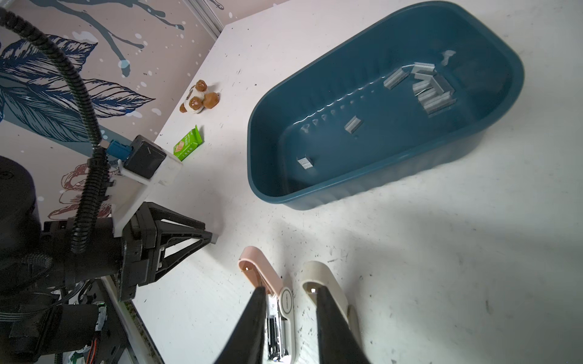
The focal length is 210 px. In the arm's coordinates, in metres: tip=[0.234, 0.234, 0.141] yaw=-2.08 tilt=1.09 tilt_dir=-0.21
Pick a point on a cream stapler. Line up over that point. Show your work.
Cream stapler: at (322, 277)
Spot straight below the gripper: (358, 302)
Gap right in the image ≈ -0.007 m
Gap up in the image ≈ 0.014 m
Image right, in the arm's axes = (cos(yaw), sin(yaw)) = (cos(-2.08), sin(-2.08)) = (-0.487, -0.873)
Image up, in the arm's axes = (-sin(yaw), cos(yaw)) = (0.873, -0.487)
Move = gap right × image right + gap up × image up = -0.007 × (-0.487, -0.873) + 0.014 × (0.873, -0.487) = (0.016, -0.001) m
New position = tip + move = (0.234, 0.234) + (0.016, -0.001) = (0.250, 0.233) m
Length of the move = √(0.016² + (-0.001)²) = 0.016 m
Lined up to begin with (within 0.02 m)? 0.016 < 0.02, so yes
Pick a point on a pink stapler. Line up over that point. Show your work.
Pink stapler: at (257, 267)
Spot straight below the gripper: (358, 302)
Gap right in the image ≈ -0.072 m
Gap up in the image ≈ 0.026 m
Image right, in the arm's axes = (cos(yaw), sin(yaw)) = (cos(-2.08), sin(-2.08)) = (-0.487, -0.873)
Image up, in the arm's axes = (-sin(yaw), cos(yaw)) = (0.873, -0.487)
Move = gap right × image right + gap up × image up = -0.072 × (-0.487, -0.873) + 0.026 × (0.873, -0.487) = (0.058, 0.050) m
New position = tip + move = (0.234, 0.234) + (0.058, 0.050) = (0.292, 0.284) m
Length of the move = √(0.058² + 0.050²) = 0.077 m
Lined up to begin with (within 0.02 m)? 0.077 ≥ 0.02, so no
